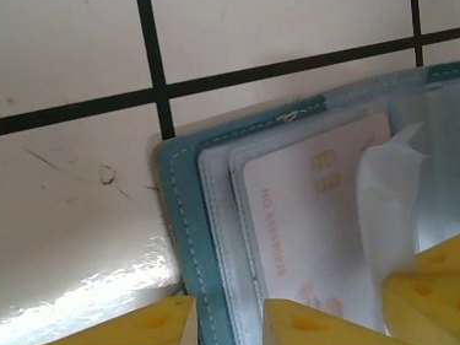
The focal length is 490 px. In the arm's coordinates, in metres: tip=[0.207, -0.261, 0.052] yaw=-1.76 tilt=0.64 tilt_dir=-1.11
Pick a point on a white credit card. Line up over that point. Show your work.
White credit card: pixel (301, 193)
Going straight down, the gripper lands at: (146, 258)
Offset right in the picture ~ 0.046 m
Offset up in the picture ~ 0.015 m
Picture right, in the arm's axes = (cos(yaw), sin(yaw)) = (cos(-1.76), sin(-1.76)) = (-0.188, -0.982)
Picture up, in the arm's axes = (-sin(yaw), cos(yaw)) = (0.982, -0.188)
Move = offset right * picture right + offset up * picture up = 0.046 * (-0.188, -0.982) + 0.015 * (0.982, -0.188) = (0.006, -0.048) m
Target = tip + move = (0.207, -0.261) + (0.006, -0.048) = (0.213, -0.309) m
Distance to move = sqrt(0.006**2 + (-0.048)**2) = 0.048 m
Lined up to begin with (within 0.02 m)? 0.048 >= 0.02, so no
